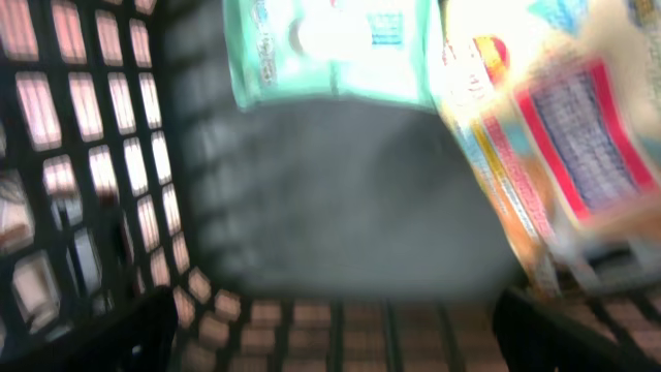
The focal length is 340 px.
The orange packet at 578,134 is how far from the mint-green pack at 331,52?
Close to 14.7 cm.
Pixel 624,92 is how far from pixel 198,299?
Close to 28.5 cm.
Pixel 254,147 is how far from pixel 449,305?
Close to 18.0 cm.
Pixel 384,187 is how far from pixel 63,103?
Close to 18.2 cm.
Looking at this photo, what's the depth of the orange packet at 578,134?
About 18.8 cm from the camera.
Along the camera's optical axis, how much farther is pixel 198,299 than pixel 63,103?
8.7 cm more distance.
